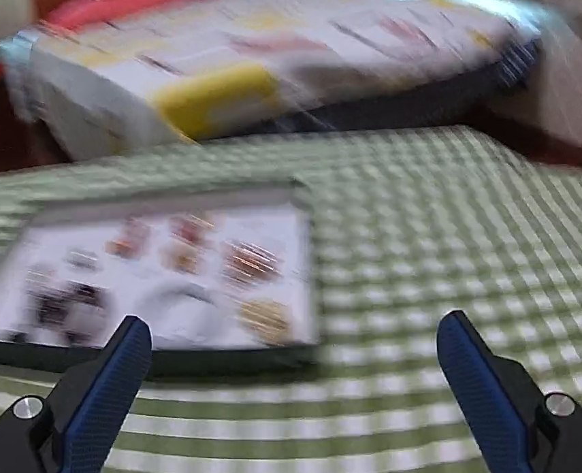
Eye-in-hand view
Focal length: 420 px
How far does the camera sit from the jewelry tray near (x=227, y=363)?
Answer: The depth is 27.0 cm.
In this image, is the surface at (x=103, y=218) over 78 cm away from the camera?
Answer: No
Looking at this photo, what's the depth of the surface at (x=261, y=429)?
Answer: Close to 25.1 cm.
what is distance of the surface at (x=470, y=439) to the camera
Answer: Estimated at 22.7 cm.
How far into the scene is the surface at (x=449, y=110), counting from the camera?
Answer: Estimated at 109.2 cm.
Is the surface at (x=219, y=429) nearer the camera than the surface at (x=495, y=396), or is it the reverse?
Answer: Looks like the surface at (x=495, y=396).
